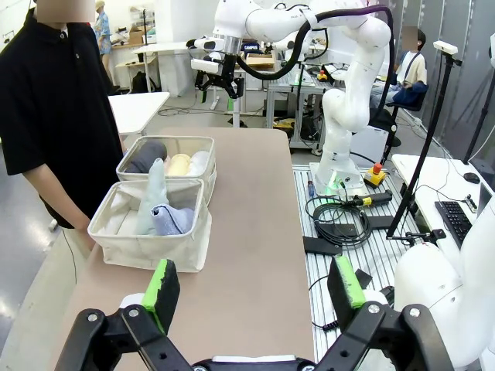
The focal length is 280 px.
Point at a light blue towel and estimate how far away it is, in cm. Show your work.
Position in the image: (171, 222)
Endpoints: (172, 207), (172, 234)
Size in pixels = 234 - 207 = 27 px
Actual size ≈ 6.0 cm
Distance = focal length * actual size / size in pixels = 280 * 6.0 / 27 = 62.2 cm
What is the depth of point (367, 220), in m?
0.994
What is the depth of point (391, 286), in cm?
74.8
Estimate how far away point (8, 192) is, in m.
2.159
